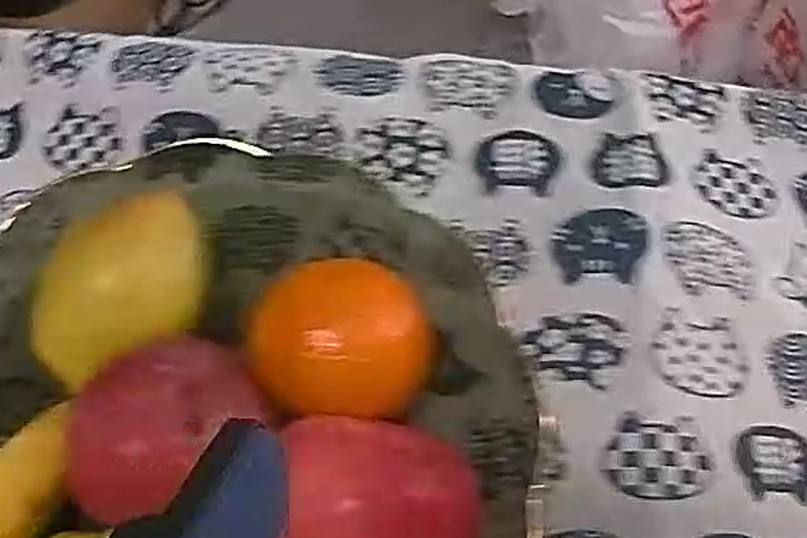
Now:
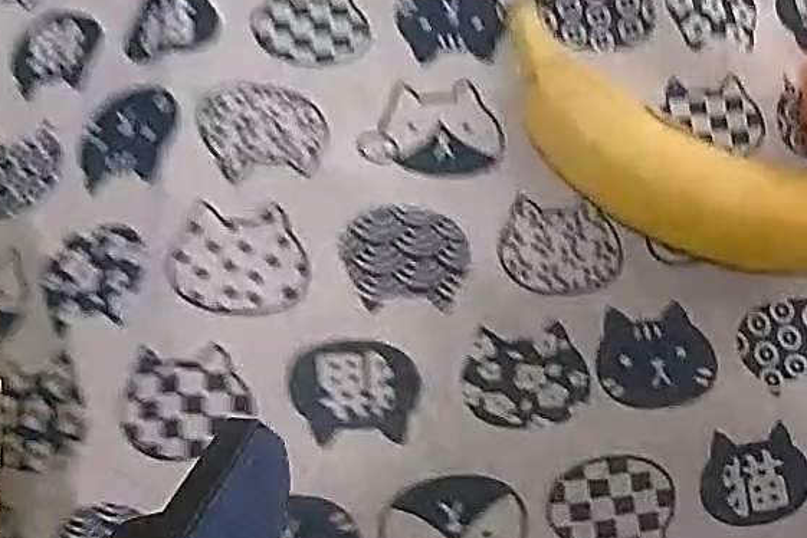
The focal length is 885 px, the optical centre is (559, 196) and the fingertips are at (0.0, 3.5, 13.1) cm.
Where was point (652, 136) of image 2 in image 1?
out of view
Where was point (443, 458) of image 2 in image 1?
out of view
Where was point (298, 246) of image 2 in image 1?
[739, 352]
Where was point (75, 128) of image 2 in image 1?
[544, 229]
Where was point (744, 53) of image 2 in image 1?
out of view
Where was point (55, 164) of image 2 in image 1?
[523, 255]
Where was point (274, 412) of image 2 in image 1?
[726, 472]
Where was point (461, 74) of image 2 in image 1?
out of view
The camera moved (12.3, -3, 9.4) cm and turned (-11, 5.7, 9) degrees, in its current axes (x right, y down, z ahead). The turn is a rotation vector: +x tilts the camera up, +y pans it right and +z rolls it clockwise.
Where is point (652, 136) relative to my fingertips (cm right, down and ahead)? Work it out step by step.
Match in image 1: out of view, so can't triangulate
Estimated depth ≈ 29.0 cm
Right of the camera = (x - centre x) * depth / focal length = (652 - 559) * 29.0 / 885 = 3.0 cm
Down from the camera = (y - centre y) * depth / focal length = (136 - 196) * 29.0 / 885 = -2.0 cm
From the fingertips = (right, down, depth) - fingertips = (3.0, -2.0, 29.0) - (0.0, 3.5, 13.1) = (3.0, -5.5, 15.9) cm
Between the fingers? no
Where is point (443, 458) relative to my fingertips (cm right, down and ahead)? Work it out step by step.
Match in image 1: out of view, so can't triangulate
Estimated depth ≈ 25.4 cm
Right of the camera ≈ -3.4 cm
Down from the camera ≈ 7.8 cm
From the fingertips = (right, down, depth) - fingertips = (-3.4, 7.8, 25.4) - (0.0, 3.5, 13.1) = (-3.4, 4.3, 12.3) cm
Between the fingers? no
